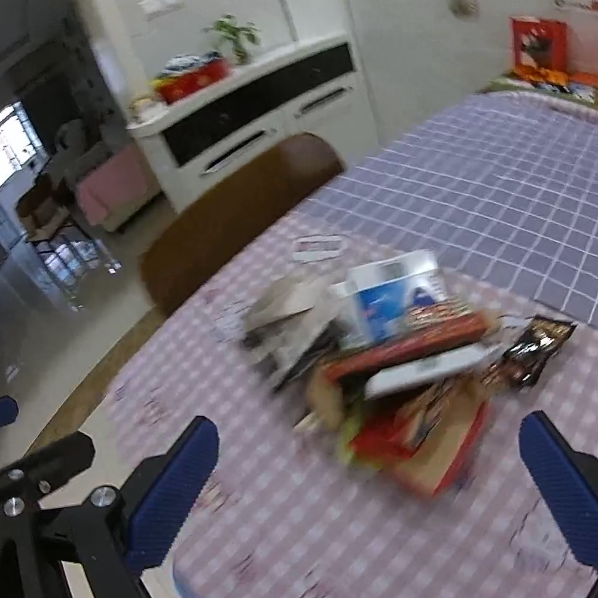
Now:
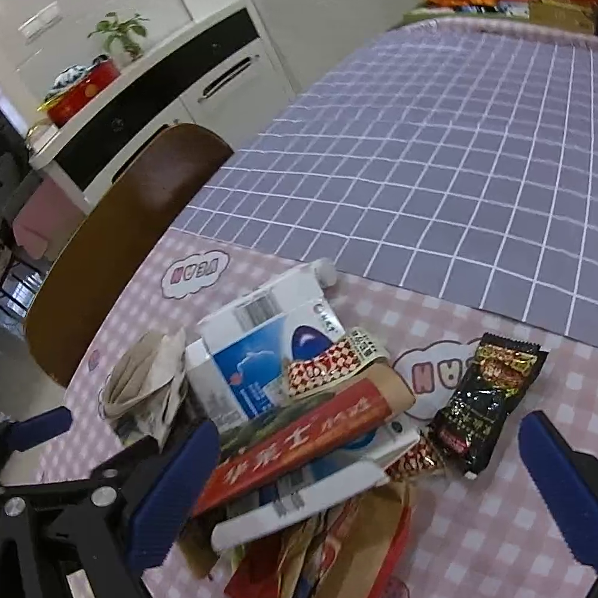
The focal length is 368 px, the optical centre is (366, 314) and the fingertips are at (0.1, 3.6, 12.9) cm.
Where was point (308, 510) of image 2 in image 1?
[440, 370]
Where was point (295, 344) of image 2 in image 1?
[413, 298]
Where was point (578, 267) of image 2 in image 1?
out of view
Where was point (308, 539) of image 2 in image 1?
[429, 400]
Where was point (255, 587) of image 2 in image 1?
[374, 439]
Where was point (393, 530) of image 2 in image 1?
[473, 417]
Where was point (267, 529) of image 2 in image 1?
[411, 379]
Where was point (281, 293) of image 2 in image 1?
[410, 263]
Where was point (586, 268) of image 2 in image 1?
out of view
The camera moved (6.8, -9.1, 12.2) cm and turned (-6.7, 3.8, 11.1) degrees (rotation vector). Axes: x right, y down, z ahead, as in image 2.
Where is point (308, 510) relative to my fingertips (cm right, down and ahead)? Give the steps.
Same point in image 1: (440, 370)
Lens distortion: too large to triangulate
Estimated depth ≈ 15.2 cm
Right of the camera ≈ -2.7 cm
Down from the camera ≈ 9.1 cm
From the fingertips = (right, down, depth) − fingertips = (-2.7, 9.1, 15.2) − (0.1, 3.6, 12.9) = (-2.8, 5.5, 2.3) cm
If I closed now, would that point be between the fingertips? no
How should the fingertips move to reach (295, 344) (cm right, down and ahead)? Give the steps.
Same point in image 1: (413, 298)
Lens distortion: small
Without the rotation = (413, 298) rotated by (6.7, -3.8, -11.1) degrees = (381, 248)
Shift in y = 248 − 344 = -96 px
Pixels from centre = 248 − 314 = -66 px
Depth = (focal length × move down − pixels from centre × move ahead) / shift = (368 × (-9.1) − (-66) × 12.2) / (-96) = (-3348.8 − (-805.2)) / (-96) = -2543.6 / (-96) = 26.5 cm
Right of the camera = (x − centre x) × depth / focal length = (295 − 366) × 26.5 / 368 = -5.1 cm
Down from the camera = (y − centre y) × depth / focal length = (344 − 314) × 26.5 / 368 = 2.2 cm
From the fingertips = (right, down, depth) − fingertips = (-5.1, 2.2, 26.5) − (0.1, 3.6, 12.9) = (-5.2, -1.4, 13.6) cm
If I closed now, would that point be between the fingertips? no
